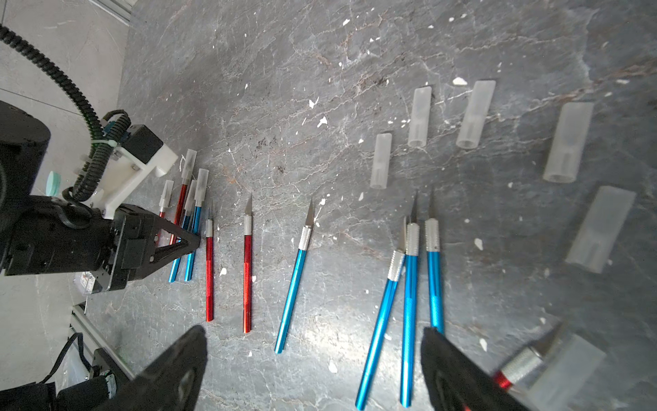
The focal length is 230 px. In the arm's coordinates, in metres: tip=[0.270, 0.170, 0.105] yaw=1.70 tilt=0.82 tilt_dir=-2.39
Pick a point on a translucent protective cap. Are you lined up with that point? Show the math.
Translucent protective cap: at (384, 139)
Where the gripper would land if it went straight down: (382, 298)
Error right in the picture ≈ 0.008 m
Error up in the picture ≈ 0.114 m
Picture right, in the arm's axes = (cos(yaw), sin(yaw)) = (cos(1.70), sin(1.70)) = (-0.129, 0.992)
Picture up, in the arm's axes = (-sin(yaw), cos(yaw)) = (-0.992, -0.129)
Move = error right · picture right + error up · picture up = 0.008 · (-0.129, 0.992) + 0.114 · (-0.992, -0.129) = (-0.114, -0.007) m
Goal = tip + move = (0.270, 0.170) + (-0.114, -0.007) = (0.156, 0.163) m
Length of the move = √((-0.114)² + (-0.007)²) = 0.114 m
Lined up (within 0.02 m)? 0.114 ≥ 0.02, so no
